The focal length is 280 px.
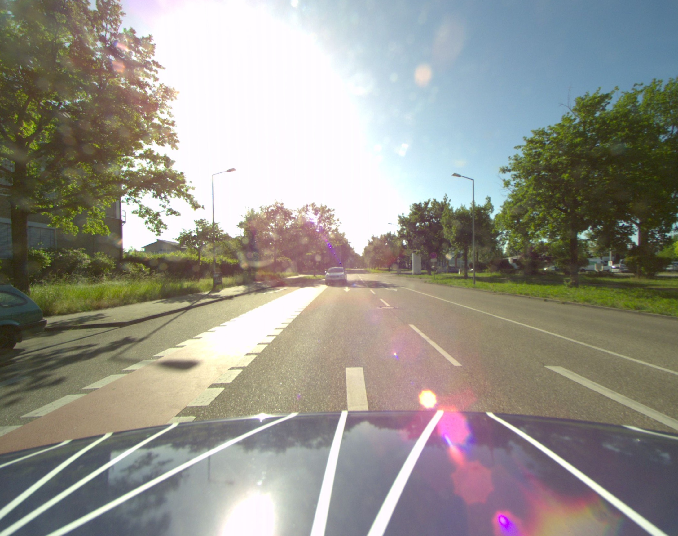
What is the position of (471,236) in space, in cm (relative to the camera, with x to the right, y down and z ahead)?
(1264, -296, 2668)

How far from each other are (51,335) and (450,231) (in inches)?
1086

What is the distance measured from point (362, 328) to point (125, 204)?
1439 cm

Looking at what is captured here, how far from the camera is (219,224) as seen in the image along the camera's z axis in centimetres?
2410

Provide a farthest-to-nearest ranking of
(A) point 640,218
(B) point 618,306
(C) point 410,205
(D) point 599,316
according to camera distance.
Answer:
1. (C) point 410,205
2. (A) point 640,218
3. (B) point 618,306
4. (D) point 599,316

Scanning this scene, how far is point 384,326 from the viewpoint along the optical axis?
25.5ft

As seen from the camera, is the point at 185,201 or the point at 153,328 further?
the point at 185,201

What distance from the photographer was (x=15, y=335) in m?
5.93

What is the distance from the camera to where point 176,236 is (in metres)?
22.7

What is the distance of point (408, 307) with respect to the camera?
11272 millimetres

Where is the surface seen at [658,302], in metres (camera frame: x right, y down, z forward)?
(11.73, 1.28, 10.09)

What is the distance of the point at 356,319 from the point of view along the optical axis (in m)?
8.98

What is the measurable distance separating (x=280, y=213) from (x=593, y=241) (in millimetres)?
38739

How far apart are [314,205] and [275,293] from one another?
24.1m

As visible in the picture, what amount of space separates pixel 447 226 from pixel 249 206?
2296cm

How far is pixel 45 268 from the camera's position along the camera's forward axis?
50.9ft

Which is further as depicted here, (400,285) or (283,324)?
(400,285)

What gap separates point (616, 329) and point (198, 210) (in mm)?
18258

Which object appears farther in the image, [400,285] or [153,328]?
[400,285]

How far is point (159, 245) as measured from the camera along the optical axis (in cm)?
7436

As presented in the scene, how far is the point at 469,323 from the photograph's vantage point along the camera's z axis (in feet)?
26.6

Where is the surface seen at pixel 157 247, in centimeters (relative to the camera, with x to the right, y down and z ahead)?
(-4845, -533, 7650)

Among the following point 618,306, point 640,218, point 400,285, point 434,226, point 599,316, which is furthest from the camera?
point 434,226
